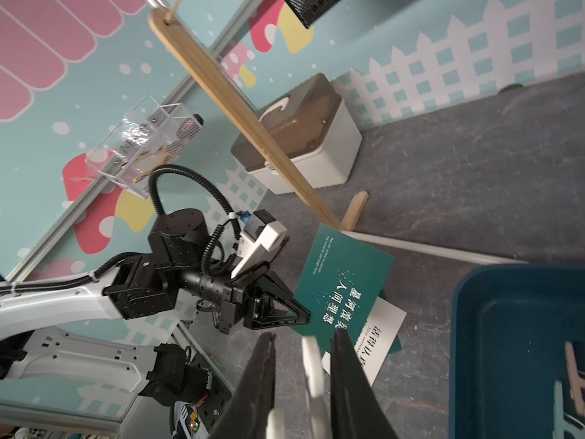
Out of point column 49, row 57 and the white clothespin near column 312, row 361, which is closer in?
The white clothespin near column 312, row 361

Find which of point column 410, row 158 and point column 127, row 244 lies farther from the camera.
Point column 127, row 244

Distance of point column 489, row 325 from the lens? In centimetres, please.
Roughly 30.4cm

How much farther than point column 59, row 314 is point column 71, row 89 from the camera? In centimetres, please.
Roughly 29.2cm

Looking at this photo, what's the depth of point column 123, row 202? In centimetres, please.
Roughly 72.7cm

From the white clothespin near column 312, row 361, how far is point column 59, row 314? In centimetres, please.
Roughly 44.1cm

